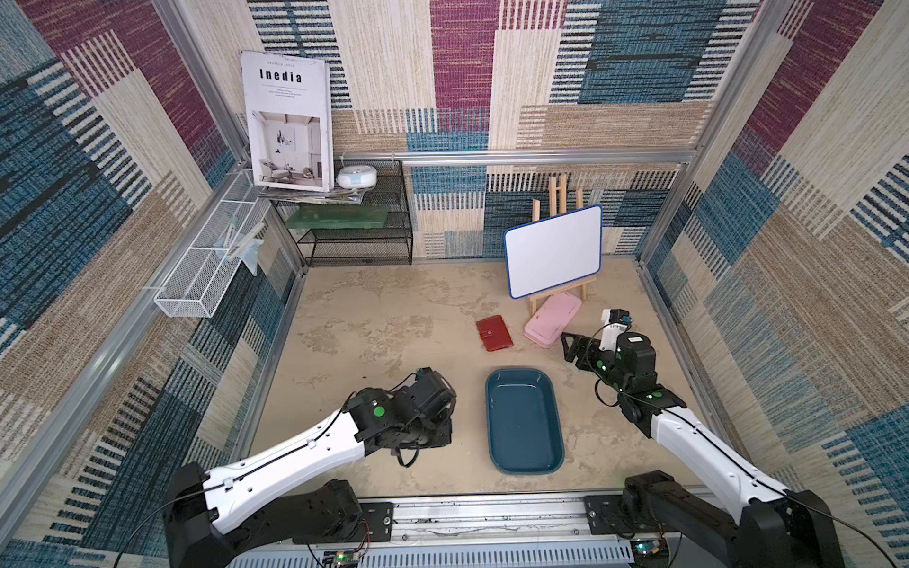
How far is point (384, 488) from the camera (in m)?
0.80
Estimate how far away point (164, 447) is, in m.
0.69
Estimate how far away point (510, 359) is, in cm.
99.8
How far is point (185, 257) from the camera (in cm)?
70.3
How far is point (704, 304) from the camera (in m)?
0.98
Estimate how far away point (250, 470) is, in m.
0.43
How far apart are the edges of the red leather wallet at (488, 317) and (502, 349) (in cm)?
10.5
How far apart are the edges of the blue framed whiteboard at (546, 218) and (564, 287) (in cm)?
21.9
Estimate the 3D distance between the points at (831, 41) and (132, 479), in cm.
143.9
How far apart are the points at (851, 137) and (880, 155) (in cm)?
6.0
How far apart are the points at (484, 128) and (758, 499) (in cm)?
87.9
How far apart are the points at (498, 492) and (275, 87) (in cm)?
100.6
